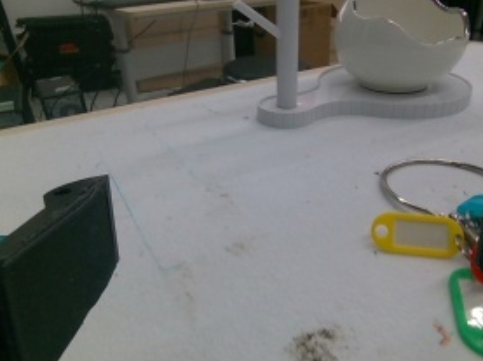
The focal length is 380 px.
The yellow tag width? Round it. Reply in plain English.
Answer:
Somewhere near 2cm.
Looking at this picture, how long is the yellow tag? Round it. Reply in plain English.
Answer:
5cm or so.
